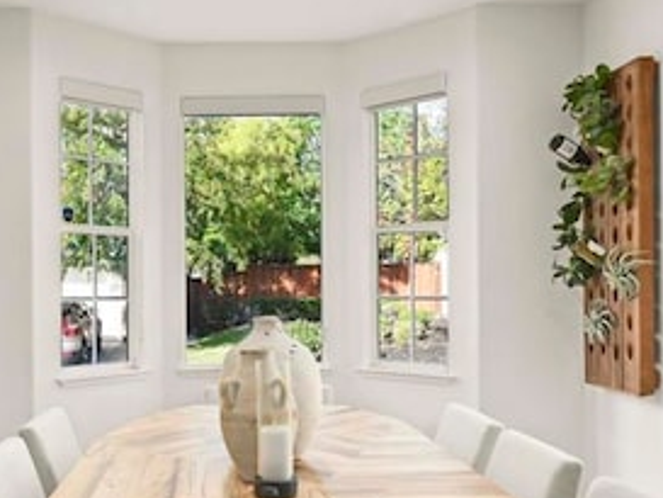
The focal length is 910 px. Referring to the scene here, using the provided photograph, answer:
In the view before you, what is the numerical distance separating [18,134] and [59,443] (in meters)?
2.27

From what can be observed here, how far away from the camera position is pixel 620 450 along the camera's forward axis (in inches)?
172

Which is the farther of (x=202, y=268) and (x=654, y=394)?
(x=202, y=268)

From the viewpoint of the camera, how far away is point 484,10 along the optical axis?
482 centimetres

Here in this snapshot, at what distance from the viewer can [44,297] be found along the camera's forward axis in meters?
4.61

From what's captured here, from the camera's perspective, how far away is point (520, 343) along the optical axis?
4755mm

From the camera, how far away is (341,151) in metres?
5.43

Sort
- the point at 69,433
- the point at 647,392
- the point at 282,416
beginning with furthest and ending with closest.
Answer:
the point at 647,392 → the point at 69,433 → the point at 282,416

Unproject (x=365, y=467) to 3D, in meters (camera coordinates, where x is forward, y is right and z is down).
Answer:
(2.30, 0.08, 0.56)

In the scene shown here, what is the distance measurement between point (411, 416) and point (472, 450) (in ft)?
7.39

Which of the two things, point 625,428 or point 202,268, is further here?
point 202,268

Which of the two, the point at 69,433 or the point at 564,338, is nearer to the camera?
the point at 69,433

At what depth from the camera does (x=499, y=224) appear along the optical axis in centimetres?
479

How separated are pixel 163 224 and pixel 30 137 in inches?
39.5

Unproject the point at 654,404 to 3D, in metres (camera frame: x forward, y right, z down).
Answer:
(4.06, 1.37, 0.68)

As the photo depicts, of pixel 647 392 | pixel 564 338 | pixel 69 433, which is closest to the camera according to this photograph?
pixel 69 433

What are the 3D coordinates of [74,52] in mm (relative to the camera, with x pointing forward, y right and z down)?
(4854, -1394, -1061)

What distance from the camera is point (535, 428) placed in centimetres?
471

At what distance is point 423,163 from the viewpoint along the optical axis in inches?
204

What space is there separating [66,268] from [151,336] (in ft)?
2.14

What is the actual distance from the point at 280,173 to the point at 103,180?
1069 mm

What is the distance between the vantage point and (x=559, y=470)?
216cm

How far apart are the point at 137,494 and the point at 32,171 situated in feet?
9.88
